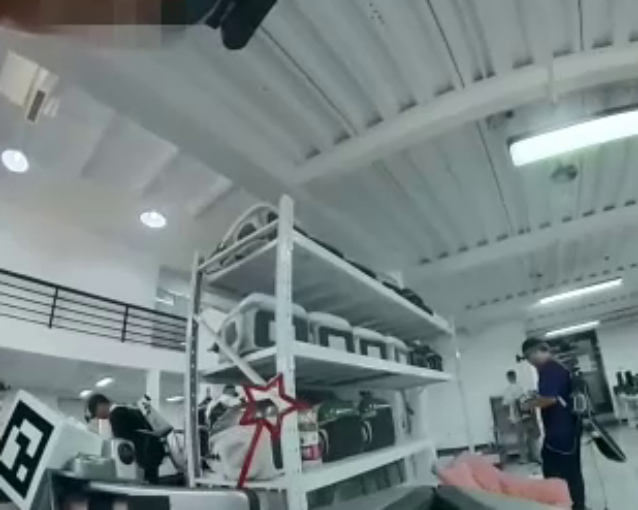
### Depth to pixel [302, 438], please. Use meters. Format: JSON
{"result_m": 0.966}

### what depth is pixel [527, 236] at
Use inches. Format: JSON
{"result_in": 115.0}

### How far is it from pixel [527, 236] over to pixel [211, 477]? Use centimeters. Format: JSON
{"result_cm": 344.7}

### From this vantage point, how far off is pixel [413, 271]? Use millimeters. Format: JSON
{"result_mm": 3735}

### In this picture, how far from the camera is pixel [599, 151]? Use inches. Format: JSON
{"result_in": 73.0}

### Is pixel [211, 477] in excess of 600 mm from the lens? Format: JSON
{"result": true}

